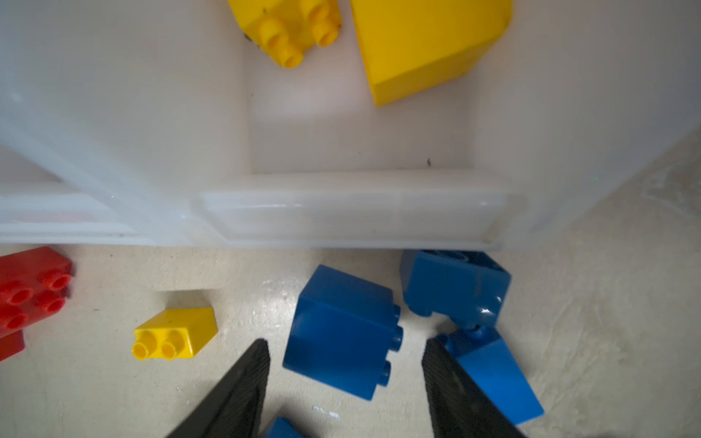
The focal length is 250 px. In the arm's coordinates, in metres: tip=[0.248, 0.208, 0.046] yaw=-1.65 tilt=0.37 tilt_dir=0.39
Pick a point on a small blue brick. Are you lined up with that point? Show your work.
Small blue brick: at (344, 332)
Going straight down, the gripper lands at: (344, 353)
Offset right in the picture ≈ -0.001 m
Offset up in the picture ≈ 0.008 m
Picture right, in the arm's axes = (cos(yaw), sin(yaw)) = (cos(-1.65), sin(-1.65)) = (-0.079, -0.997)
Picture up, in the arm's axes = (-sin(yaw), cos(yaw)) = (0.997, -0.079)
Move = offset right × picture right + offset up × picture up = -0.001 × (-0.079, -0.997) + 0.008 × (0.997, -0.079) = (0.008, 0.000) m
Target = tip + move = (0.248, 0.208) + (0.008, 0.000) = (0.256, 0.208) m
Length of the move = √(0.008² + 0.000²) = 0.008 m
Lined up (within 0.02 m)? 0.008 < 0.02, so yes
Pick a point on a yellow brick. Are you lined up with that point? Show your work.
Yellow brick: at (286, 26)
Going straight down, the gripper lands at: (344, 353)
Offset right in the picture ≈ -0.021 m
Offset up in the picture ≈ 0.112 m
Picture right, in the arm's axes = (cos(yaw), sin(yaw)) = (cos(-1.65), sin(-1.65)) = (-0.079, -0.997)
Picture up, in the arm's axes = (-sin(yaw), cos(yaw)) = (0.997, -0.079)
Move = offset right × picture right + offset up × picture up = -0.021 × (-0.079, -0.997) + 0.112 × (0.997, -0.079) = (0.113, 0.012) m
Target = tip + move = (0.248, 0.208) + (0.113, 0.012) = (0.361, 0.220) m
Length of the move = √(0.113² + 0.012²) = 0.114 m
Lined up (within 0.02 m)? 0.114 ≥ 0.02, so no
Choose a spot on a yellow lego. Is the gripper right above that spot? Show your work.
Yellow lego: at (173, 335)
Going straight down, the gripper lands at: (344, 353)
Offset right in the picture ≈ -0.090 m
Offset up in the picture ≈ -0.009 m (as if seen from straight overhead; perspective puts the point's pixel above the landing spot)
Picture right, in the arm's axes = (cos(yaw), sin(yaw)) = (cos(-1.65), sin(-1.65)) = (-0.079, -0.997)
Picture up, in the arm's axes = (-sin(yaw), cos(yaw)) = (0.997, -0.079)
Move = offset right × picture right + offset up × picture up = -0.090 × (-0.079, -0.997) + (-0.009) × (0.997, -0.079) = (-0.002, 0.090) m
Target = tip + move = (0.248, 0.208) + (-0.002, 0.090) = (0.246, 0.298) m
Length of the move = √((-0.002)² + 0.090²) = 0.090 m
Lined up (within 0.02 m)? 0.090 ≥ 0.02, so no
